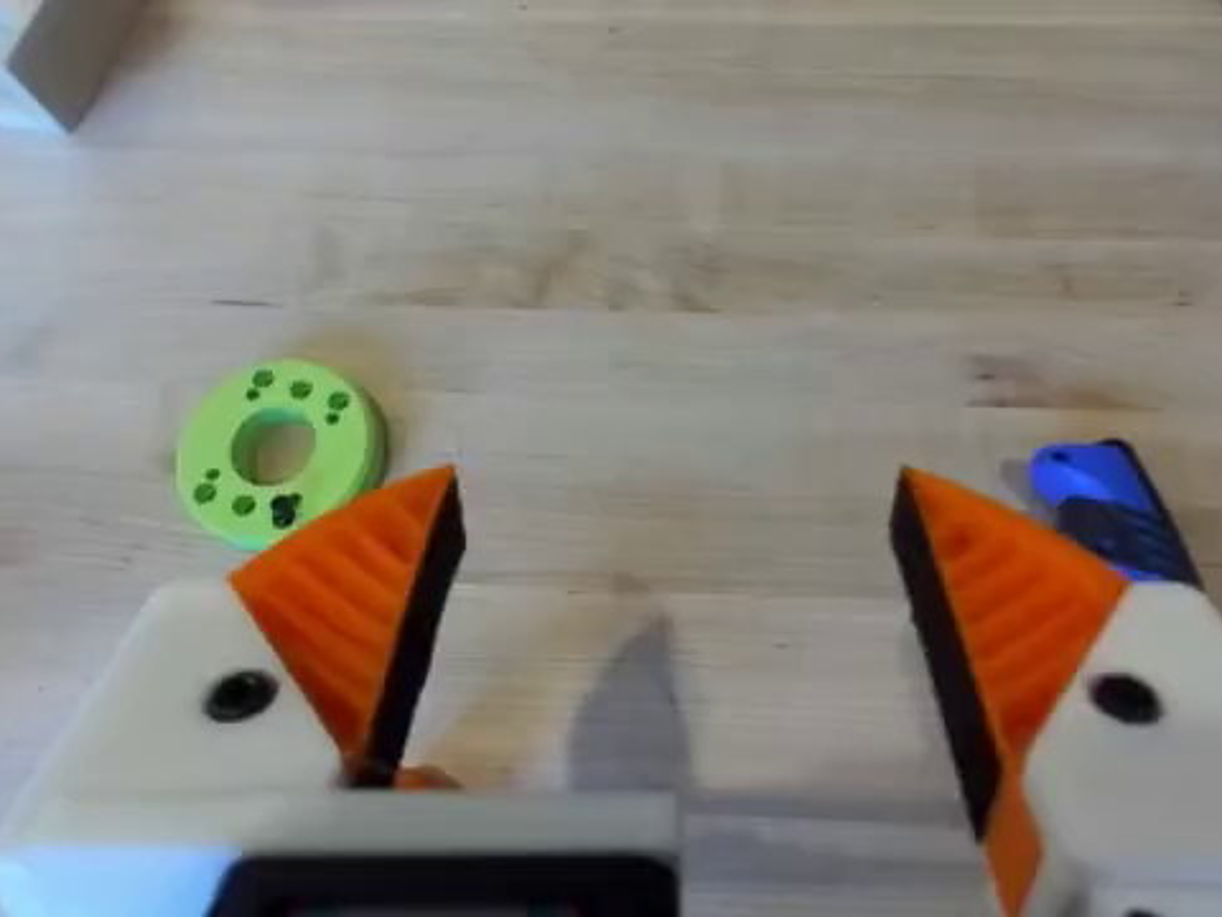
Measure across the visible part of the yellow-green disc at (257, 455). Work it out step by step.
Actual span ≈ 9.0 cm
Opposite edges: (181, 498), (364, 397)
Span in pixels = sqrt((364 - 181)^2 + (498 - 397)^2) = 209 px
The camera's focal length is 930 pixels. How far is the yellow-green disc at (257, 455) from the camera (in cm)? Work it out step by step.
Depth = focal length * actual span / span in pixels = 930 * 9.0 / 209 = 40.0 cm
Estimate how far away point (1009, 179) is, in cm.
47.9
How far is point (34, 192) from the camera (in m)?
0.50
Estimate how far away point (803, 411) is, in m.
0.44
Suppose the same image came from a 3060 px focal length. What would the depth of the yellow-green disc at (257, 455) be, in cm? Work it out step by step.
Depth = focal length * actual span / span in pixels = 3060 * 9.0 / 209 = 131.8 cm
